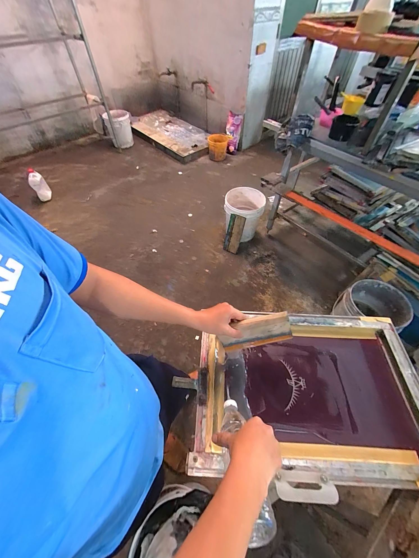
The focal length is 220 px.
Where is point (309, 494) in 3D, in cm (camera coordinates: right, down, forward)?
(19.6, 42.3, 42.5)

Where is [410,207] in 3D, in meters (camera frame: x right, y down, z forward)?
(1.309, -0.464, 1.416)

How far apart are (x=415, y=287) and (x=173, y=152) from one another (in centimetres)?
254.2

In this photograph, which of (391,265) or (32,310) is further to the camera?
(391,265)

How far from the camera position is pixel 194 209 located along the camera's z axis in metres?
2.101

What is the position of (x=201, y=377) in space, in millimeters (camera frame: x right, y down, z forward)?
(-21, 259, 568)

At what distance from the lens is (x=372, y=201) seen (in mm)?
1362

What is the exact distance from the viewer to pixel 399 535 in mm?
422

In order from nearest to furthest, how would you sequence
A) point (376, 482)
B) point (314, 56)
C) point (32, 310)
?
point (32, 310)
point (376, 482)
point (314, 56)

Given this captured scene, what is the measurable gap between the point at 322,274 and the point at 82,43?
277.2cm

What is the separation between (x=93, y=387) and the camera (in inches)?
10.16

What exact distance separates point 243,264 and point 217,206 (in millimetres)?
734

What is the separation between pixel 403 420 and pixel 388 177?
932 millimetres

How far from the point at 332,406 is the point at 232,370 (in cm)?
26.5

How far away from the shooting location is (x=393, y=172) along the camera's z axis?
90.7 cm

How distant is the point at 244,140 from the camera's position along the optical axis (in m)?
2.486

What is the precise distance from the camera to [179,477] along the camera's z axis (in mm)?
947

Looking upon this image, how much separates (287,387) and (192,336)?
0.859 metres

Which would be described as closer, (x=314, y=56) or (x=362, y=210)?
(x=362, y=210)

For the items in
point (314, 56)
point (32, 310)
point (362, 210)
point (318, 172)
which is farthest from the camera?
point (318, 172)

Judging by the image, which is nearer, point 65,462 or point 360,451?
point 65,462

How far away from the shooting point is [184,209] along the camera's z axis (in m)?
2.103

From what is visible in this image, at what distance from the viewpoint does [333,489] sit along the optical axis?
16.91 inches
